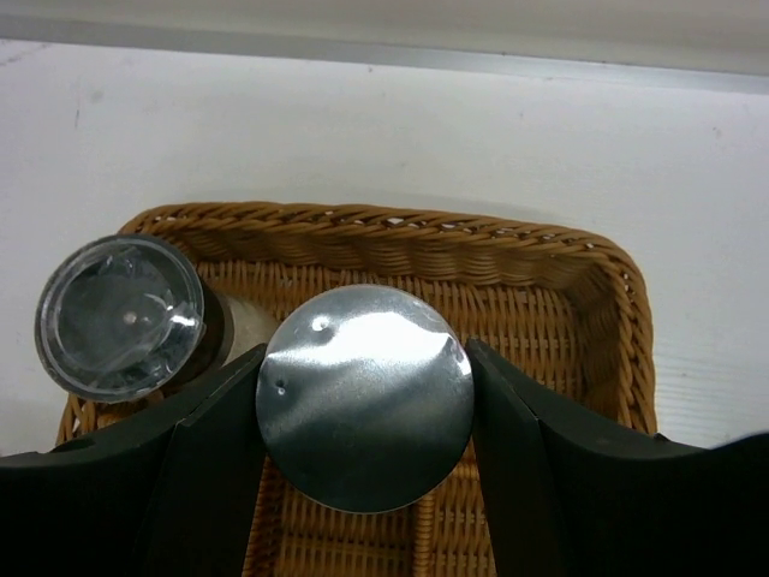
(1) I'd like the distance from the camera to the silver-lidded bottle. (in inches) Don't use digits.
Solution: five inches
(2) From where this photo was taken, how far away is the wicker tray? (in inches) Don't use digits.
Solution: ten inches
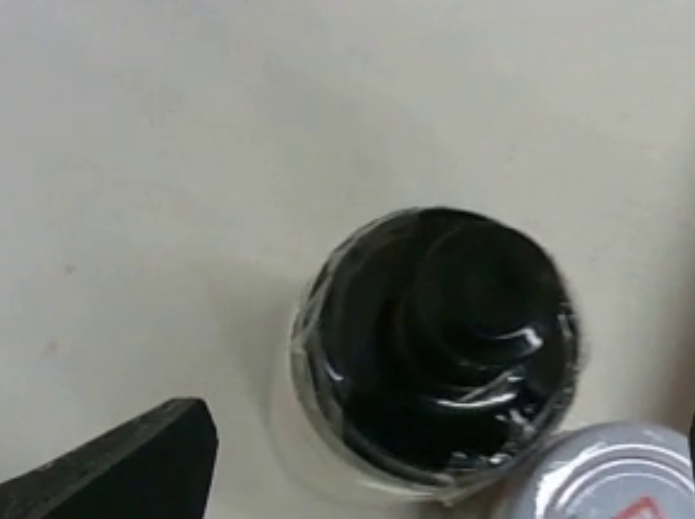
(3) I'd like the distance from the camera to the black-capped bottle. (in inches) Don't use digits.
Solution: six inches
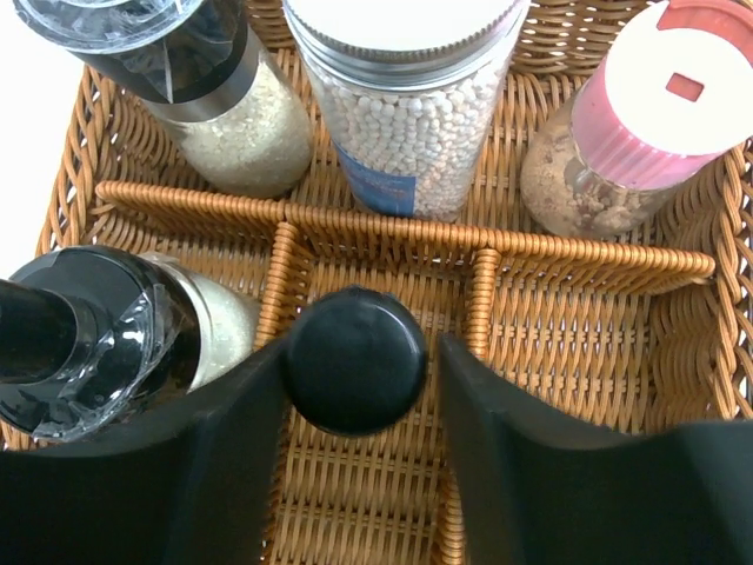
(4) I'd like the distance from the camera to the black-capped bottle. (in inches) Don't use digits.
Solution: five inches
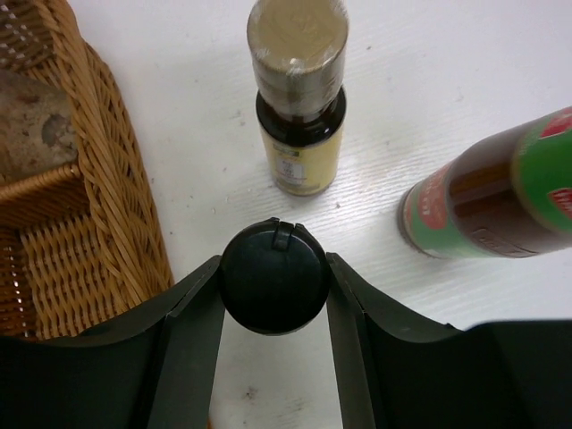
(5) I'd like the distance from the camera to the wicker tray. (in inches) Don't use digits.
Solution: seven inches
